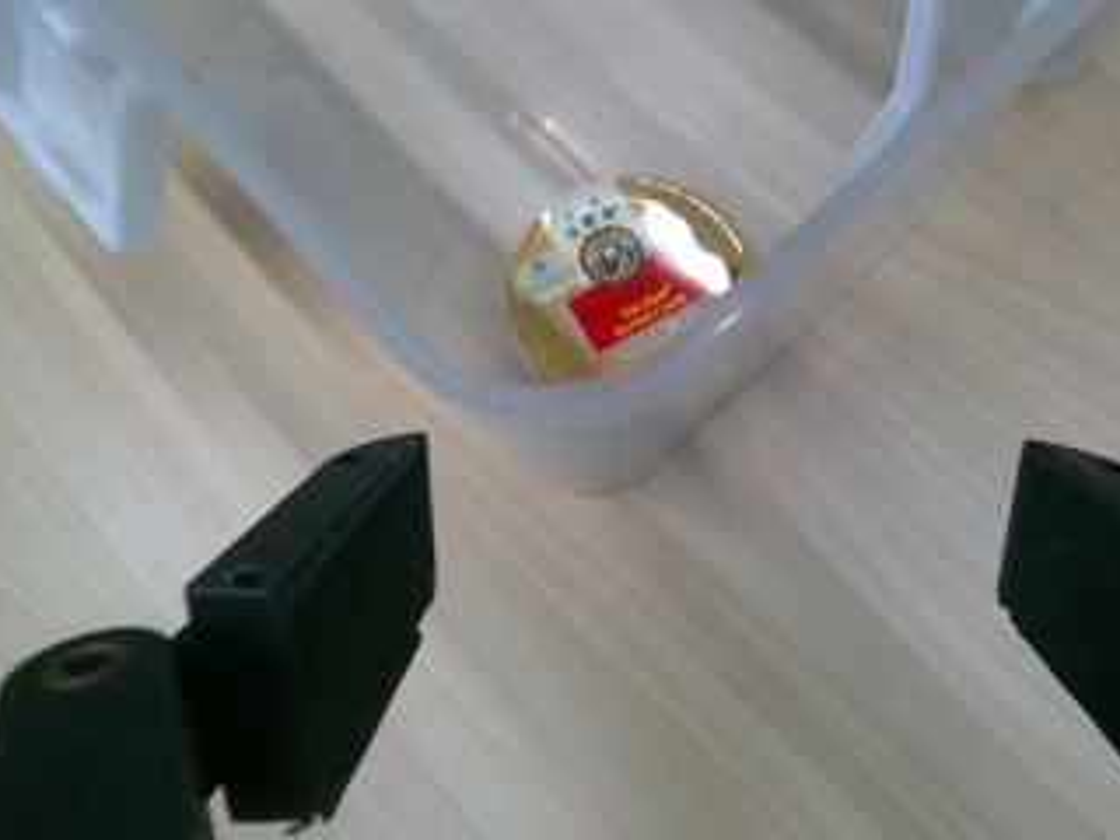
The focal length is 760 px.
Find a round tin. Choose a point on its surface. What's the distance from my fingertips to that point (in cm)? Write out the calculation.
Where the fingertips would meet: at (703, 464), depth ≈ 11.2 cm
Round tin: at (631, 253), depth ≈ 21.3 cm
Forward = object depth - fingertip depth = 21.3 - 11.2 = 10.1 cm
Right of the fingertips ≈ -1.2 cm
Down from the fingertips ≈ -5.3 cm
Distance = √(forward² + right² + down²) = √(10.1² + (-1.2)² + (-5.3)²) = 11.5 cm
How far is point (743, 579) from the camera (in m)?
0.217
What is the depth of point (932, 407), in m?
0.231
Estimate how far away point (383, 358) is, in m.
0.234
